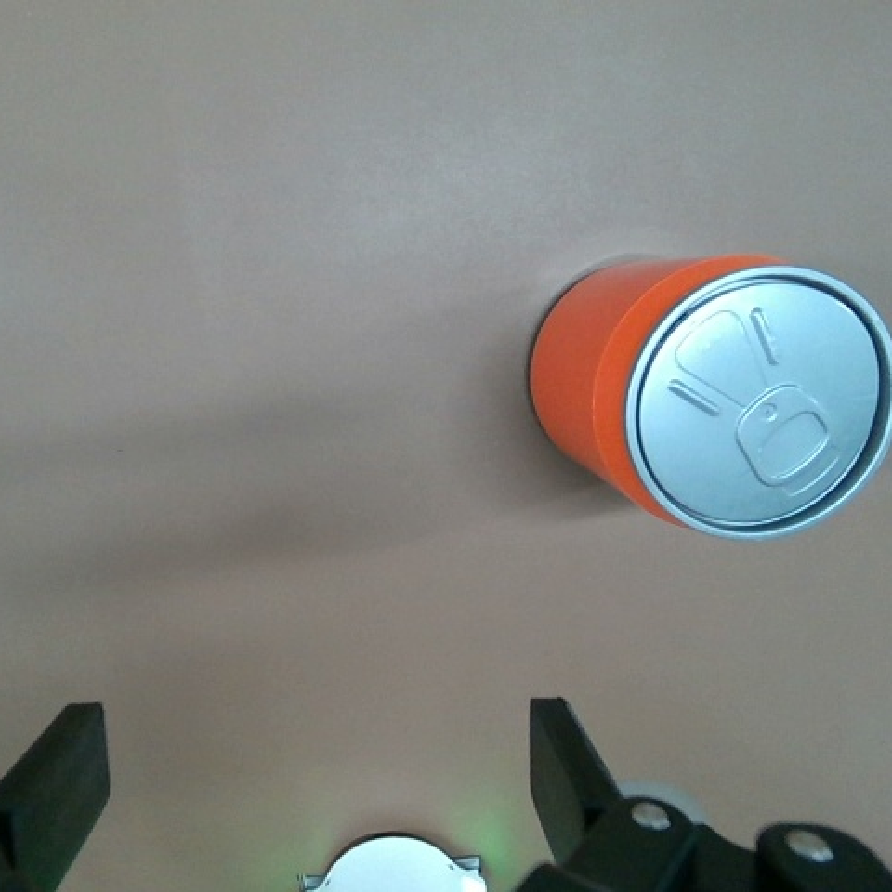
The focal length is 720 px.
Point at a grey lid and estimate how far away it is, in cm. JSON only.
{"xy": [764, 385], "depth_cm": 42.5}
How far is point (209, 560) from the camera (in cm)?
65.0
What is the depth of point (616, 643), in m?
0.68
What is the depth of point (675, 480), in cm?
43.5
